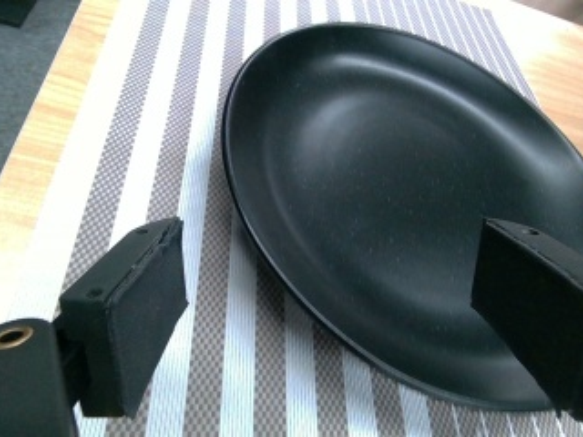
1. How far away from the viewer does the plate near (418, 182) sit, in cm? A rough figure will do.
21 cm.
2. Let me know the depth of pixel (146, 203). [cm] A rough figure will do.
16 cm.
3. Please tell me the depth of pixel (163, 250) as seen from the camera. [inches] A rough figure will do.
3 in.
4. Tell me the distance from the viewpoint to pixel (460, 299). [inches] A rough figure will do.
7 in.
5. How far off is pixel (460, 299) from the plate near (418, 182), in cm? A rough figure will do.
6 cm.
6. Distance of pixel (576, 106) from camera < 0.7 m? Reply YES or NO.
YES.
